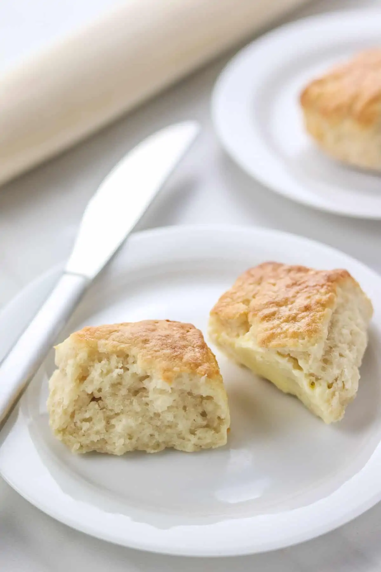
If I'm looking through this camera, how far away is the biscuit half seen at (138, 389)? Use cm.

33

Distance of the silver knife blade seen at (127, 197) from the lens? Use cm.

42

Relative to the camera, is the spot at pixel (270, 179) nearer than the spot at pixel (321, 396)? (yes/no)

no

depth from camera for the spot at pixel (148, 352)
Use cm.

32

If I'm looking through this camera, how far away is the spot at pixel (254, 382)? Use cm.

35

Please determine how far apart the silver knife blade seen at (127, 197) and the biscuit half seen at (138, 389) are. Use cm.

12

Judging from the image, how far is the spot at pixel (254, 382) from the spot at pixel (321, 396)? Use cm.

3

